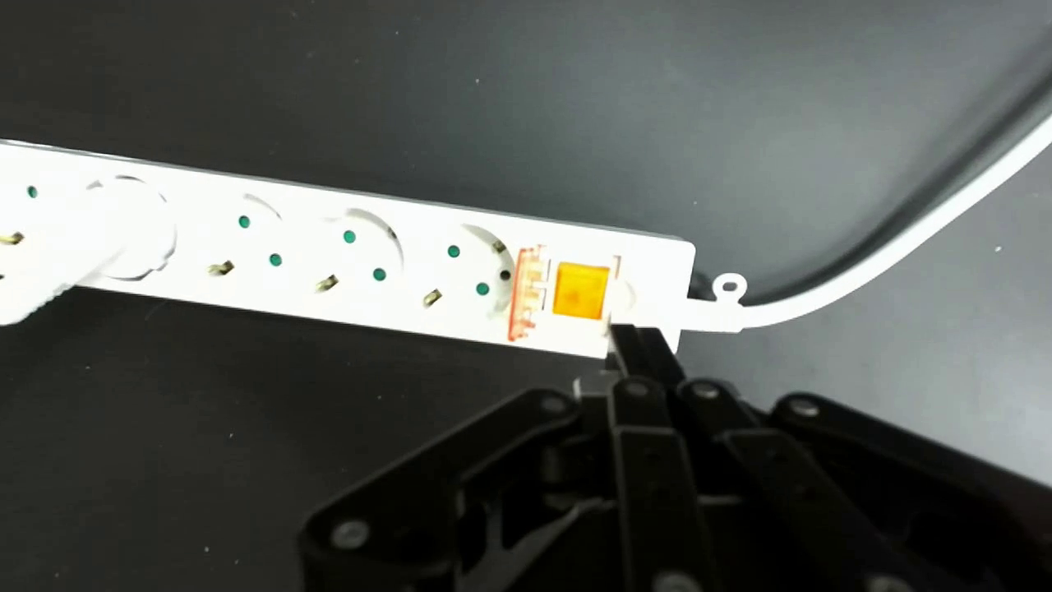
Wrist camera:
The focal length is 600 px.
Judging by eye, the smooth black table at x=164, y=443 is 28.2 centimetres from the camera.
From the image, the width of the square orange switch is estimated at 1.9 centimetres.
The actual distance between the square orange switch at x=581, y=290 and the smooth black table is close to 20.9 centimetres.
